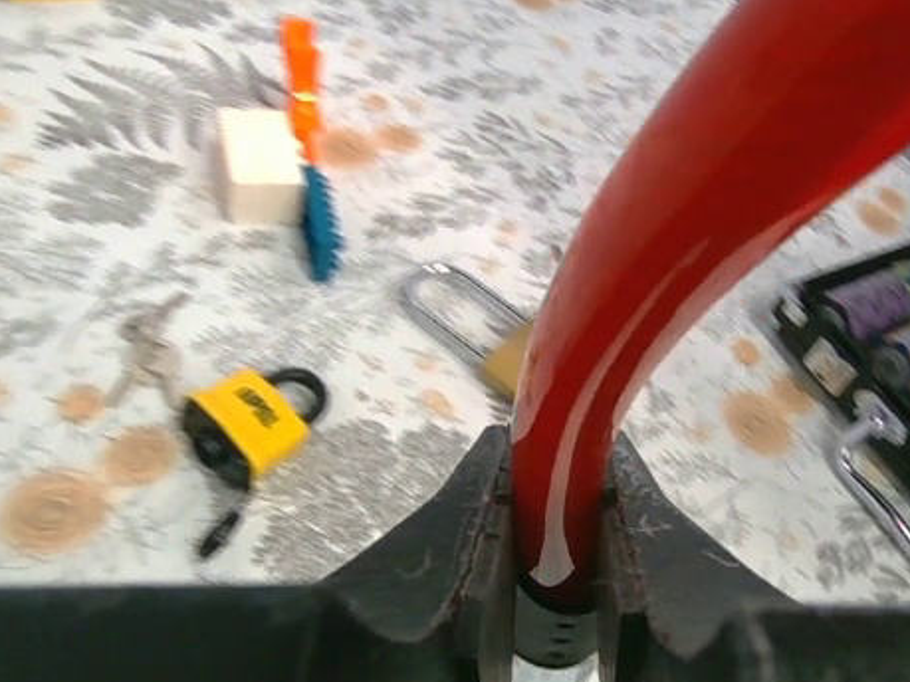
[request] Measure the pale wooden block at column 258, row 141 to the small brass padlock at column 498, row 361, straight line. Tell me briefly.
[reply] About 7 in, straight-line.
